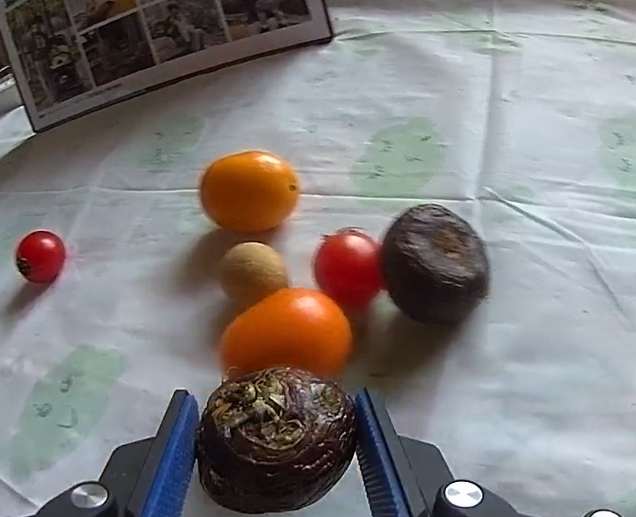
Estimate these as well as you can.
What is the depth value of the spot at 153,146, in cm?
Approx. 30.7 centimetres.
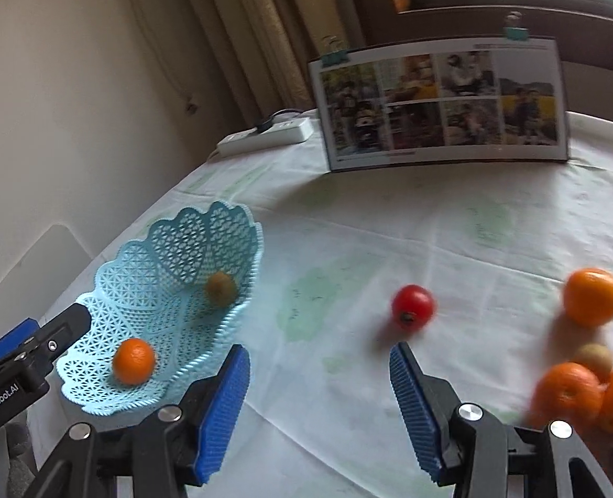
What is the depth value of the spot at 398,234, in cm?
Approx. 26.5 centimetres.
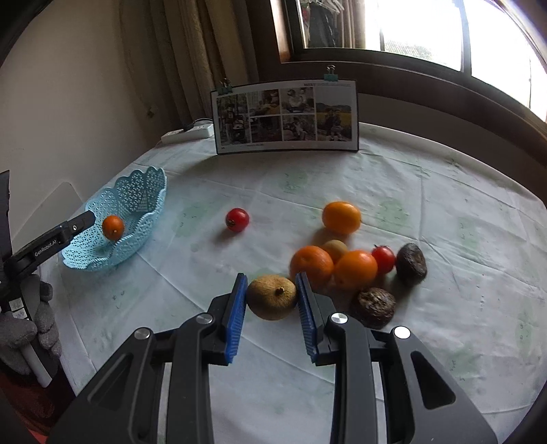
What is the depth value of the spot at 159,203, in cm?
Approx. 23.5 centimetres.
